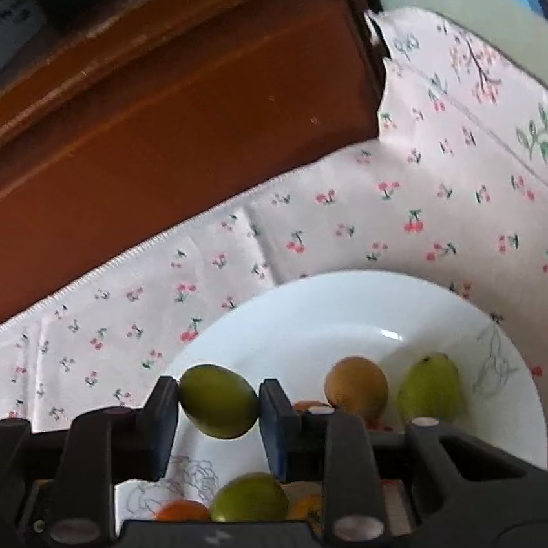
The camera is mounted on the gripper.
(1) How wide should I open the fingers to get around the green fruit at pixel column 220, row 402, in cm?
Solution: 2.6 centimetres
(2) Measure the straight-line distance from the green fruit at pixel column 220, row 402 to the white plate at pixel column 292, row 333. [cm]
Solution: 12.5 centimetres
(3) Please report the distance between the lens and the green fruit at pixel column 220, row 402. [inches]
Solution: 5.4 inches
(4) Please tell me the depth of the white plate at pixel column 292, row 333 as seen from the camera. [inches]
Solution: 10.1 inches
